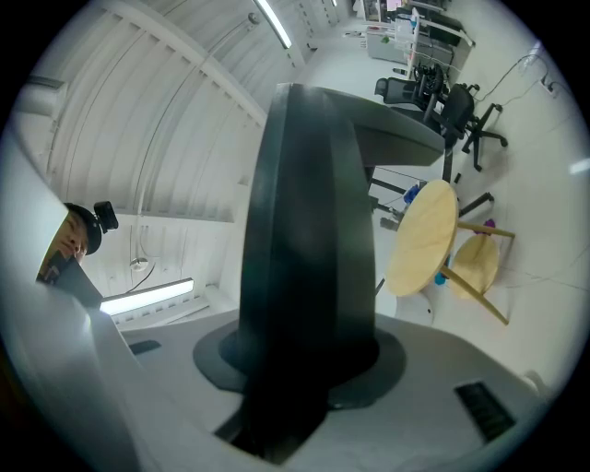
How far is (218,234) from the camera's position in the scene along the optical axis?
6.638 ft

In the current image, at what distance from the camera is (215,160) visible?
58.96 inches

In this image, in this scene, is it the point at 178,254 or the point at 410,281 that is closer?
the point at 410,281

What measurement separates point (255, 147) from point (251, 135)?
198 mm

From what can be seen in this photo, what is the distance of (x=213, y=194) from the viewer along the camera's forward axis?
5.502ft

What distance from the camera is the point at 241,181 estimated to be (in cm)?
202.2

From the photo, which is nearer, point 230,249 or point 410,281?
point 410,281

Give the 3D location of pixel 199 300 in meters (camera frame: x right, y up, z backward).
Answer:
(-1.679, -1.148, -1.962)

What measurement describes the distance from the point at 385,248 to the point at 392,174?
0.807 metres

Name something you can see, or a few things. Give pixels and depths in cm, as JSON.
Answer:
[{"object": "table", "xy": [424, 240], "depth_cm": 43.8}]

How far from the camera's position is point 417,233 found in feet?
1.705

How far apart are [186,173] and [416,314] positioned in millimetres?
2391

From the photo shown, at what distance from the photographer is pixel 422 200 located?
0.543m

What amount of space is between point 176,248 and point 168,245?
0.418 feet

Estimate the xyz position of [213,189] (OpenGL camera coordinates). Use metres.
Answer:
(-1.125, 0.592, -1.653)

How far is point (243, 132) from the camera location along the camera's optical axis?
1.654m

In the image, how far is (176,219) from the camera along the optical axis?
1.220 metres

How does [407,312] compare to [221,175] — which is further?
[221,175]
